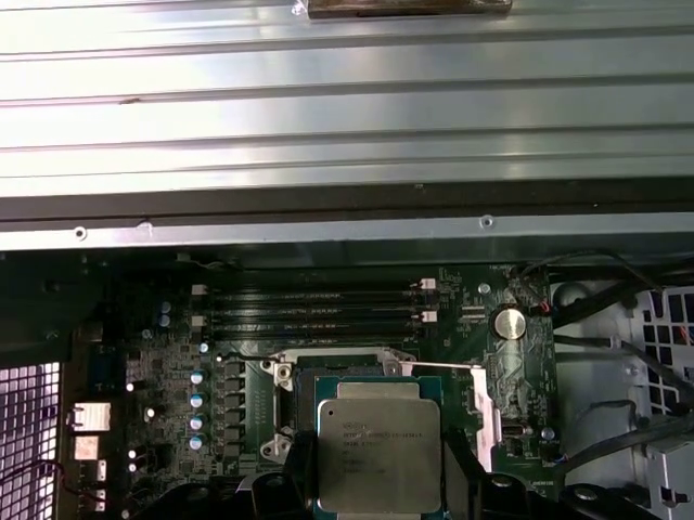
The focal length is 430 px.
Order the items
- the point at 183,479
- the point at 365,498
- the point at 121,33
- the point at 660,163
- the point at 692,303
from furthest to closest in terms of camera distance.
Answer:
the point at 121,33
the point at 660,163
the point at 183,479
the point at 692,303
the point at 365,498

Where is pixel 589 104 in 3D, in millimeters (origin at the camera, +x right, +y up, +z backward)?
(186, 124, -324)

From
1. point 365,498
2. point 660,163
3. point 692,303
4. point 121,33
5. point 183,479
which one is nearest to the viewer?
point 365,498

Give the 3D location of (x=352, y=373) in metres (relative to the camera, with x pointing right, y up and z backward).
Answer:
(0.005, -0.070, -0.280)

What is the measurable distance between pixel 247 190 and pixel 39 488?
22.2cm

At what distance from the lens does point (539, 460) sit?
273 millimetres

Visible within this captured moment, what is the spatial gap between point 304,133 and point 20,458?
10.55 inches

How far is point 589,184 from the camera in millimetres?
141

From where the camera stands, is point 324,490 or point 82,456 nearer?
point 324,490

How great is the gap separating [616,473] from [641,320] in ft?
0.340

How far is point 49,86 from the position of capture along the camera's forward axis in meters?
0.343

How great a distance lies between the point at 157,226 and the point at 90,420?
17.9 centimetres

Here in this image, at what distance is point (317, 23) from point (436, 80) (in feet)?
0.346

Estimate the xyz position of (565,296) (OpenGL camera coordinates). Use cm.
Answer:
(15.5, -2.1, -30.1)

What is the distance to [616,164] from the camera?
0.319m

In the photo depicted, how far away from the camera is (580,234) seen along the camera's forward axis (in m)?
0.141

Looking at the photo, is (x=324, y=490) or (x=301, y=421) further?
(x=301, y=421)

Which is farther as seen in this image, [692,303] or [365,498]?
[692,303]

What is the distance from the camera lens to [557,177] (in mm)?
320

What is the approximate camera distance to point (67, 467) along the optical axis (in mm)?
255

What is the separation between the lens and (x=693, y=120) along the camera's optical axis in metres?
0.320

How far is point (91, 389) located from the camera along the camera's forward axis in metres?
0.277

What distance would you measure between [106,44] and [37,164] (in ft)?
0.365
